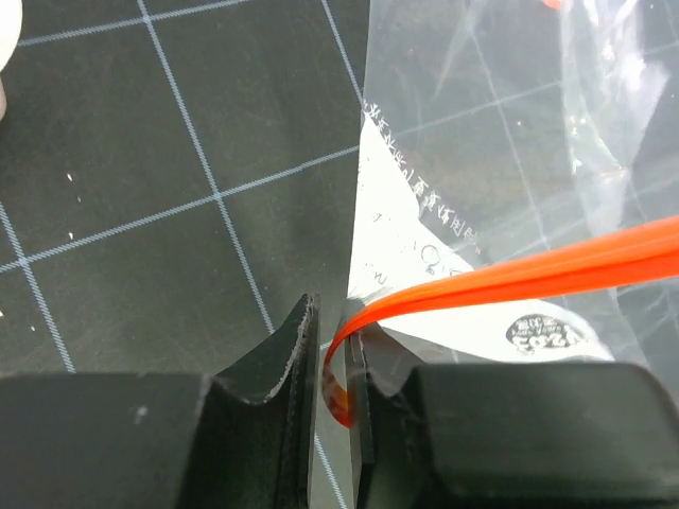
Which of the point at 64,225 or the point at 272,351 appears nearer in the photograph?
the point at 272,351

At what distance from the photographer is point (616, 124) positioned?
1.095ft

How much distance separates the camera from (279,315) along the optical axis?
250 mm

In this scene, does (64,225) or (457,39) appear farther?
(457,39)

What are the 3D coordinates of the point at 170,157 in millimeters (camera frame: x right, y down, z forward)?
(-96, -56, 235)

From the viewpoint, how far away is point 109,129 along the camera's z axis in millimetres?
226

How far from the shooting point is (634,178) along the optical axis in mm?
337

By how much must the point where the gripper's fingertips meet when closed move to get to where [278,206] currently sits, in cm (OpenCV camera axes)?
(-3.4, -4.9, 10.3)

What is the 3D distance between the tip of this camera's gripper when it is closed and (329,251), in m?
0.114

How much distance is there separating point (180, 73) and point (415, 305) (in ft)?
0.707

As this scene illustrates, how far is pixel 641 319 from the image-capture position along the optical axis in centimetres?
32.7

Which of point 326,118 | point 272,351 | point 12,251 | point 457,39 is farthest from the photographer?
point 457,39

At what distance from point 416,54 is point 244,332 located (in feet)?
0.710

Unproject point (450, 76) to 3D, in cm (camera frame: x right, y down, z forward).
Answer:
(7.7, -12.6, 29.0)

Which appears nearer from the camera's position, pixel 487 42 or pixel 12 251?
pixel 12 251

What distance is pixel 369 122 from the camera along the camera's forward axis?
0.896ft

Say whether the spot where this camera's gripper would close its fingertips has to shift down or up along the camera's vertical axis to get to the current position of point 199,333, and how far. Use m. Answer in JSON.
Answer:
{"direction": "down", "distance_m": 0.025}

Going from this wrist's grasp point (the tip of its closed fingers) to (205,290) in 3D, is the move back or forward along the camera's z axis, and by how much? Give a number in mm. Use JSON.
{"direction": "forward", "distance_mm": 89}

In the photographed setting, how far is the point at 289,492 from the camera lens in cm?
7.2

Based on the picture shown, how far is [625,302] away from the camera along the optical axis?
325mm

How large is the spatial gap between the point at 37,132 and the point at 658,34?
47.4cm

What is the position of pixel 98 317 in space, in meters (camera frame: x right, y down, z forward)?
(-0.130, 0.033, 0.221)

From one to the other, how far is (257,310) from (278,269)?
2.7 centimetres

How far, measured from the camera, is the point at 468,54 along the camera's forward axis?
0.968 ft

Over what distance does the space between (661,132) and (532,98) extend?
137mm

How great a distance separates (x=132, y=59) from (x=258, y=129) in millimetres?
78

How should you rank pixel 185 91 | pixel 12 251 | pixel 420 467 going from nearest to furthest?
pixel 420 467 → pixel 12 251 → pixel 185 91
